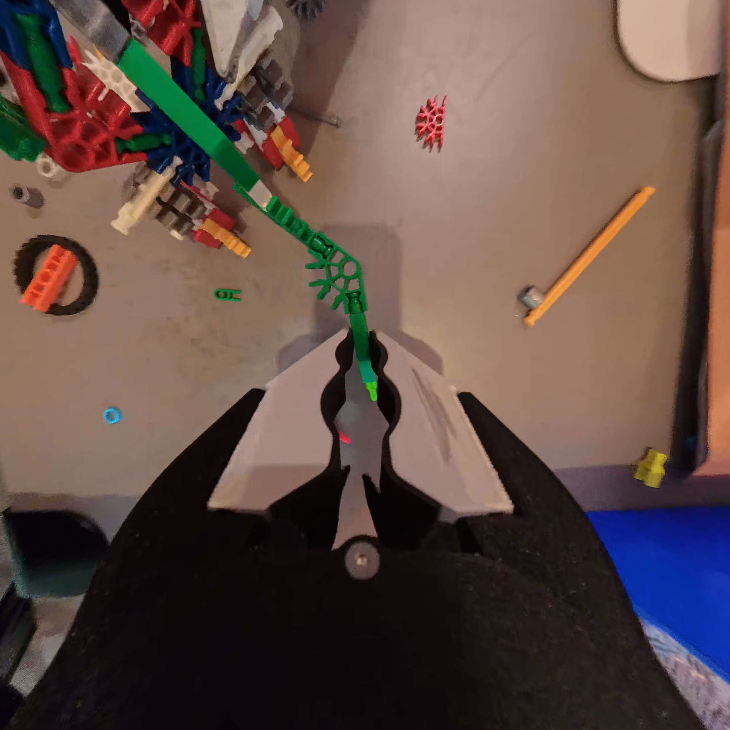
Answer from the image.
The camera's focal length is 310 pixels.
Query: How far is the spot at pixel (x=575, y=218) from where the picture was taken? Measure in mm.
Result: 162 mm.
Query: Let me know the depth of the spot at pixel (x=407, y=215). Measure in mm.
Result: 167 mm.
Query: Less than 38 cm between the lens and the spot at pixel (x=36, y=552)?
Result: Yes.
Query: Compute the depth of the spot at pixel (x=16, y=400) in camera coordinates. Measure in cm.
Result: 19.4 cm.
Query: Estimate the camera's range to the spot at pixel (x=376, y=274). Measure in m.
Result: 0.172 m.
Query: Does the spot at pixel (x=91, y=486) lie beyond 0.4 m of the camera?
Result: No.
